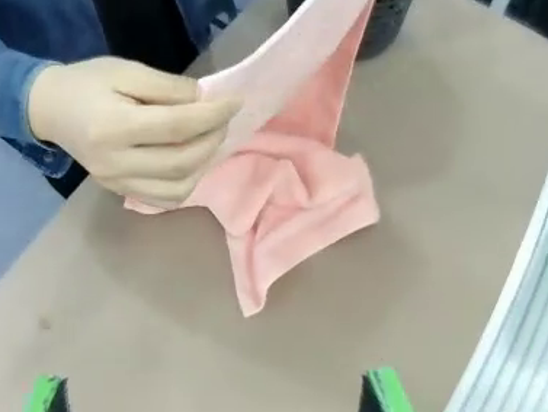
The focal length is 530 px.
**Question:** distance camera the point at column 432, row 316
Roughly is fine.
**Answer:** 66 cm

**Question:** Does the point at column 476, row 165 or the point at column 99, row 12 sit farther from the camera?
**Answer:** the point at column 476, row 165

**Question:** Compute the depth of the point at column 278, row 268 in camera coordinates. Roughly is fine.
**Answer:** 68 cm

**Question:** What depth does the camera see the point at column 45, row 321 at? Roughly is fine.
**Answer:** 64 cm

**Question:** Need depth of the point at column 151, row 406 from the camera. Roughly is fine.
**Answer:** 60 cm

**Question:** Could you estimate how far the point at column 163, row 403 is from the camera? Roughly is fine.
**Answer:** 60 cm

